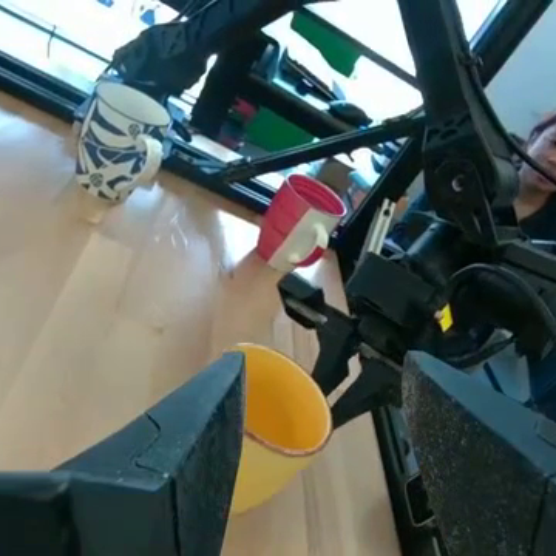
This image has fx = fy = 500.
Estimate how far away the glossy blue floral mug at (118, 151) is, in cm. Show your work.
Real size ≈ 12.4 cm
Opposite edges: (103, 198), (139, 91)
Size in pixels = √((139 - 103)² + (198 - 91)²) = 113 px
Distance from the camera = focal length · real size / size in pixels = 500 · 12.4 / 113 = 54.9 cm
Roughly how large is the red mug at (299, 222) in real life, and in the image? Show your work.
Real size ≈ 12.7 cm
Opposite edges: (275, 268), (322, 182)
Size in pixels = √((322 - 275)² + (268 - 182)²) = 98 px
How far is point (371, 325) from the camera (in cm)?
37.8
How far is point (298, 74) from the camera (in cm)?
118.6
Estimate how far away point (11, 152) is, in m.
0.545
